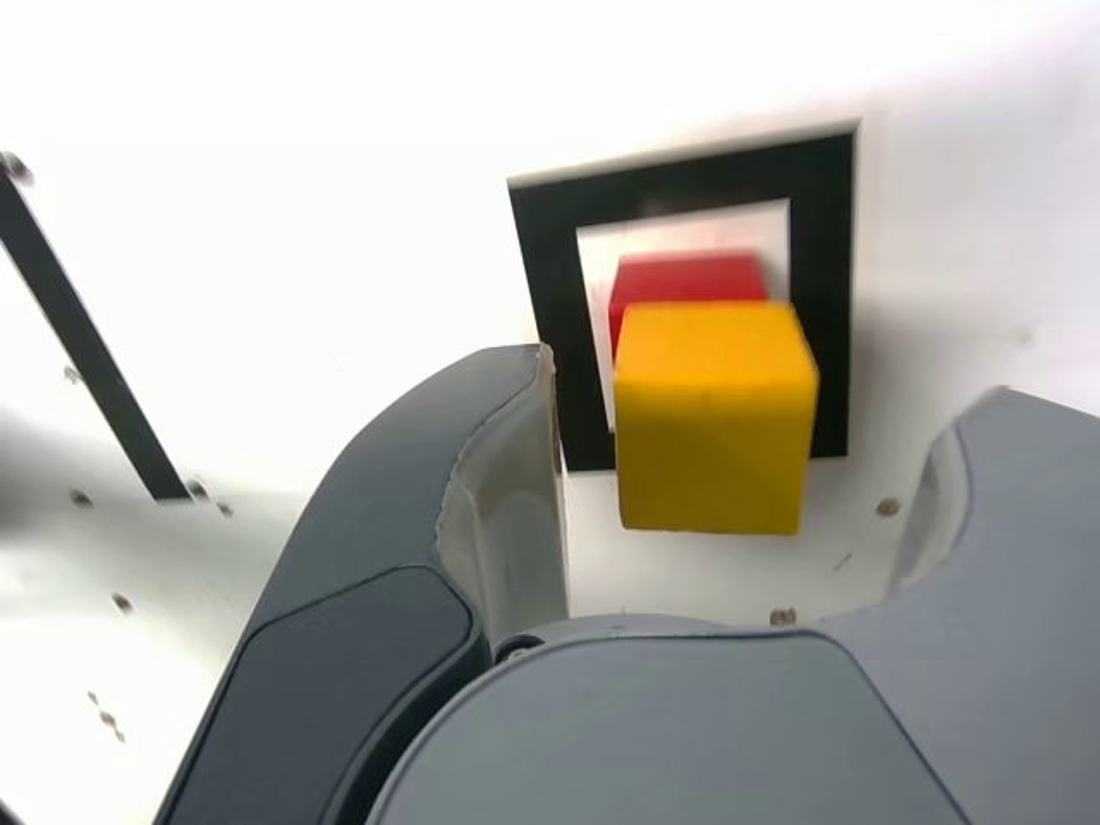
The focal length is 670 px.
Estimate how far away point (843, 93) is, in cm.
17.3
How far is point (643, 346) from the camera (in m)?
0.15
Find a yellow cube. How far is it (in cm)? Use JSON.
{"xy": [714, 418], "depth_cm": 14.2}
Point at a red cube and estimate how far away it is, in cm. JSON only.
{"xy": [684, 279], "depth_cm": 18.5}
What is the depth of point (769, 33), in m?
0.17
